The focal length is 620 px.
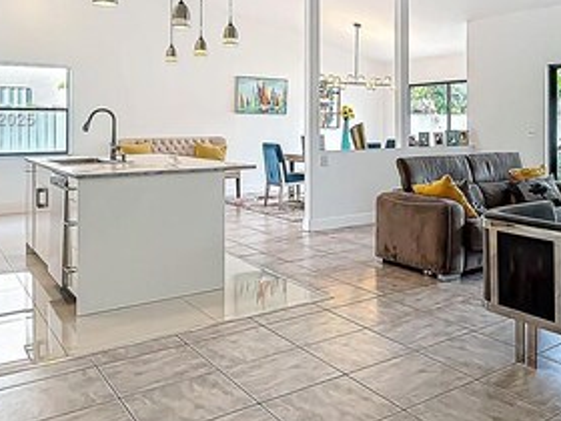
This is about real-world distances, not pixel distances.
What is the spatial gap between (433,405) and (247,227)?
5.32 meters

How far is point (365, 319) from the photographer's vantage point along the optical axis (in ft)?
13.6

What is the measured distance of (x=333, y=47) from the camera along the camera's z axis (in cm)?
1184

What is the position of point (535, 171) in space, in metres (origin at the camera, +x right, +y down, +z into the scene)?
(2.66, -0.38, 6.09)

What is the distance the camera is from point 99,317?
4.53m

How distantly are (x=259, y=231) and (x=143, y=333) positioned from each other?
361 centimetres

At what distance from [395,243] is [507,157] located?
6.27 feet

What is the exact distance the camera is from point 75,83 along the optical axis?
998 cm

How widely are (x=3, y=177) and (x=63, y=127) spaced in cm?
103

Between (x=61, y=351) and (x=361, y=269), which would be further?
(x=361, y=269)

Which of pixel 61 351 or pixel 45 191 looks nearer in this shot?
pixel 61 351

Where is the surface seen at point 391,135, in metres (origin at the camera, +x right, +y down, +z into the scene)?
(2.39, -1.60, 12.98)

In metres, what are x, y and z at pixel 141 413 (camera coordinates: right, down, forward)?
(-0.57, 0.87, 3.08)

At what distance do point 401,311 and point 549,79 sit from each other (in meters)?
4.67

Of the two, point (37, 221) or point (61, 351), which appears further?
point (37, 221)

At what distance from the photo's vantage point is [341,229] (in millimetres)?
7548

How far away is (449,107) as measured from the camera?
11335 mm

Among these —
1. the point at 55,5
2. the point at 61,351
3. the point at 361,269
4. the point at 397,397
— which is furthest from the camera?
the point at 55,5

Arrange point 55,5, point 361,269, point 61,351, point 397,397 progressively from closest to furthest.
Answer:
point 397,397, point 61,351, point 361,269, point 55,5

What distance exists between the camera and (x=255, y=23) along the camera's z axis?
11372 millimetres

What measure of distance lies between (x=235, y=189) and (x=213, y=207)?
238 inches

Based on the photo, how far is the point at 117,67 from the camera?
10.3 meters

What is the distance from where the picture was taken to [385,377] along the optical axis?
10.5 feet
